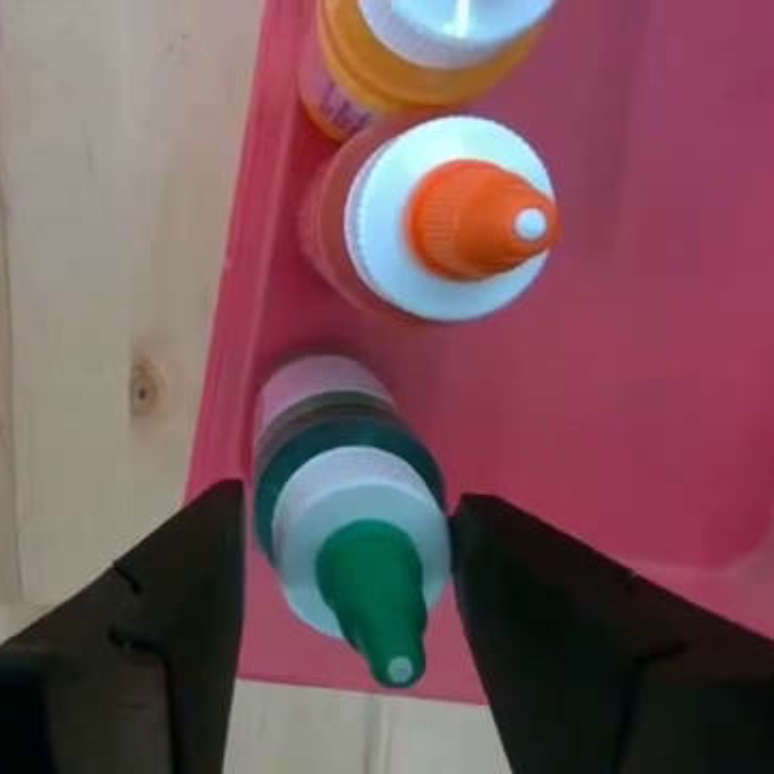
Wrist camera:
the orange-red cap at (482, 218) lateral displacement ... Right by 0.4 in
